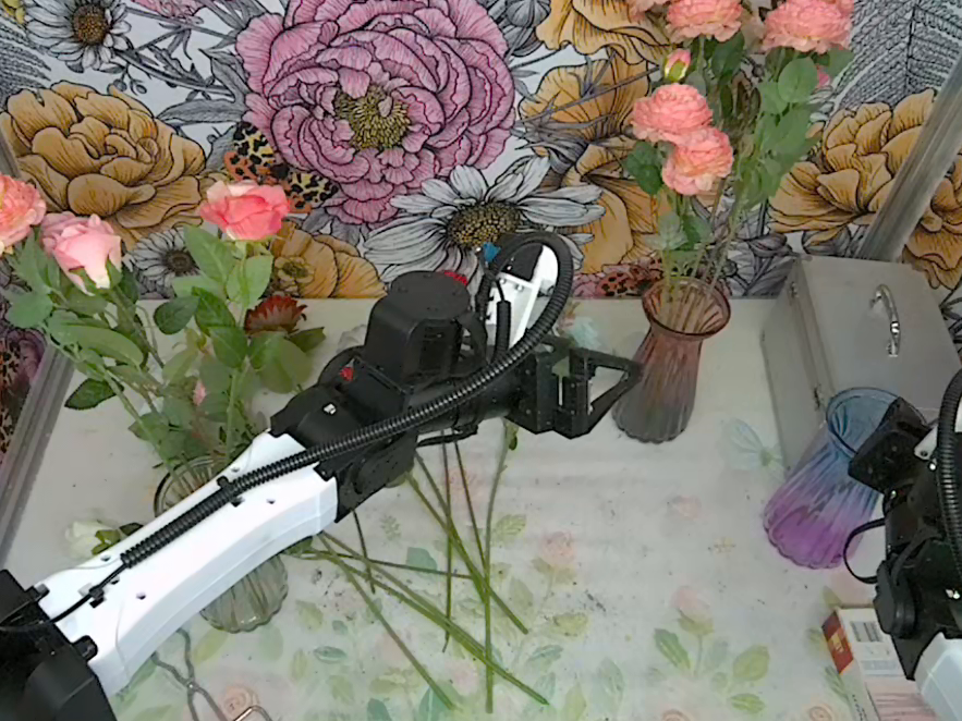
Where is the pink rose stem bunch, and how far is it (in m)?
(61, 268), 0.667 m
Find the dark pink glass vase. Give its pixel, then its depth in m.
(678, 312), 0.982 m
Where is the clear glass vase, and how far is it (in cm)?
(254, 605), 90.2 cm
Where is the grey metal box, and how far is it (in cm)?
(823, 332), 99.5 cm
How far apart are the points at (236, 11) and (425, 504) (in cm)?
61.4
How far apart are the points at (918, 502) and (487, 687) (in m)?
0.461
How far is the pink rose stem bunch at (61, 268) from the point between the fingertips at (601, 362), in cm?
45.1
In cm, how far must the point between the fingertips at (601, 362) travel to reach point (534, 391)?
11.0
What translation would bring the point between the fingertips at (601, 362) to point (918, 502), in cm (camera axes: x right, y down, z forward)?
22.2, 10.8, -7.9
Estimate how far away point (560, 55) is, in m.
0.979
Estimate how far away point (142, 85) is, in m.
1.003
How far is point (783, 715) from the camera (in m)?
0.858
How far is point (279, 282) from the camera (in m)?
1.261
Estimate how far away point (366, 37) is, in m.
0.963
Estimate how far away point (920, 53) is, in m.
0.981
